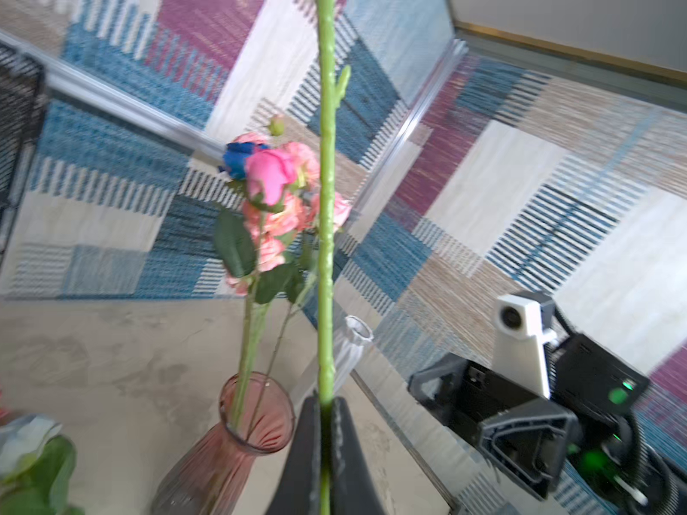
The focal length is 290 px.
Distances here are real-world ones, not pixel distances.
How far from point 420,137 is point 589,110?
399mm

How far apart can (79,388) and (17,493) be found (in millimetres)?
148

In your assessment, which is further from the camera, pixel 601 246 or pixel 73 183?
pixel 601 246

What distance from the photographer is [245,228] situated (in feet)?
0.975

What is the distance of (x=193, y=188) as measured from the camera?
60.8 cm

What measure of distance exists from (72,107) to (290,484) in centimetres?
58.6

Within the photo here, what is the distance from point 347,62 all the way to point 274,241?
522 millimetres

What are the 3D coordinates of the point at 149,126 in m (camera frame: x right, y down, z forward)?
(-0.313, -0.197, 0.444)

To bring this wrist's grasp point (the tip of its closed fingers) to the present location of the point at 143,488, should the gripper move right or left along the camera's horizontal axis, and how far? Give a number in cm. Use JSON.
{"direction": "left", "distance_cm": 27.3}

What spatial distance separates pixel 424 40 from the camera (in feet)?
2.518

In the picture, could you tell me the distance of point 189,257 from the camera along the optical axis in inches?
27.55

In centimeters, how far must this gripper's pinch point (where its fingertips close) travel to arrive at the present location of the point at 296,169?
26.4

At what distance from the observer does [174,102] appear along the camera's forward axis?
0.486 m

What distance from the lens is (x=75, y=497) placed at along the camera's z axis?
0.348 metres

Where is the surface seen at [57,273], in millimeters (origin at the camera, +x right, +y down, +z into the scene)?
(-542, 29, 519)

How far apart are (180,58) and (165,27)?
0.043 m

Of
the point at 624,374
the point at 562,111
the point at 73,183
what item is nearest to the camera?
the point at 624,374

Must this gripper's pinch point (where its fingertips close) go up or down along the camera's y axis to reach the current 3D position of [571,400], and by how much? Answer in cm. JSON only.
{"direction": "down", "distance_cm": 8.3}

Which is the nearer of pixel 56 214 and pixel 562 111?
pixel 56 214

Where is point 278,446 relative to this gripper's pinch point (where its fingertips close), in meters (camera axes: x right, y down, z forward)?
(-0.068, 0.149, 0.228)

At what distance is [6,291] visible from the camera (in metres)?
0.478

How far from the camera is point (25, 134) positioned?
14.11 inches

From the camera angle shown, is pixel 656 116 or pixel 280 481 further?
pixel 656 116

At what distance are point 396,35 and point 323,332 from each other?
812 mm

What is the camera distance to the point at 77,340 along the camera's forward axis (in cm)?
48.8

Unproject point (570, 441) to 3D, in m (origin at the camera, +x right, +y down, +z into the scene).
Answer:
(0.175, 0.133, 0.236)

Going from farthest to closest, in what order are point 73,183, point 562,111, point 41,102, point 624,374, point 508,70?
point 508,70
point 562,111
point 73,183
point 41,102
point 624,374
